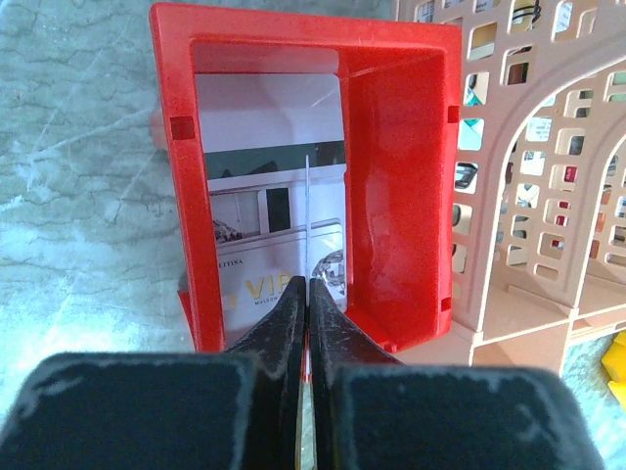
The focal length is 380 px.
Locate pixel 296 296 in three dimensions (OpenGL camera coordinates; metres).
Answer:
(-0.005, -0.019, -0.124)

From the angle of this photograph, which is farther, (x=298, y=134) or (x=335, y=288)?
(x=335, y=288)

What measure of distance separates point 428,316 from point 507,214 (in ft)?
0.370

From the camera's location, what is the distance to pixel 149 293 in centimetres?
20.3

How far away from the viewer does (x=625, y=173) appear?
0.873ft

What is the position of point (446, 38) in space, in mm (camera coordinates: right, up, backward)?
(55, 81, -155)

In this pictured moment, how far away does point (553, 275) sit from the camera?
0.235 m

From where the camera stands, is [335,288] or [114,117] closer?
[114,117]

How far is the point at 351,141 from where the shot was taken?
225mm

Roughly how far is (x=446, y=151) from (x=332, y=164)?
6.7 centimetres

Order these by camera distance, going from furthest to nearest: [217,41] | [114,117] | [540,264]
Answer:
[540,264]
[114,117]
[217,41]

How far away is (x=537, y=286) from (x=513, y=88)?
0.443 feet

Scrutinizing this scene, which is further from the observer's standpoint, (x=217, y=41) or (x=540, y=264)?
(x=540, y=264)

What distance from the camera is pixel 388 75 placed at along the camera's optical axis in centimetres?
18.6

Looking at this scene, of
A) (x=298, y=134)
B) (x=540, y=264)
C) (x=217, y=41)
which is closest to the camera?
(x=217, y=41)

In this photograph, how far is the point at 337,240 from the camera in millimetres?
232

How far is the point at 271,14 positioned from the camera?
0.124 meters

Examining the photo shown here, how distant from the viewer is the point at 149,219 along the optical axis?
19.4cm

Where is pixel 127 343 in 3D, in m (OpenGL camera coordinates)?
(-0.099, -0.057, -0.204)

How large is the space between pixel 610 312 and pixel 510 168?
12.4 centimetres

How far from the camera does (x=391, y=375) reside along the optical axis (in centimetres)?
4.0

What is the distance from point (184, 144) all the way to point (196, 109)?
0.012 m
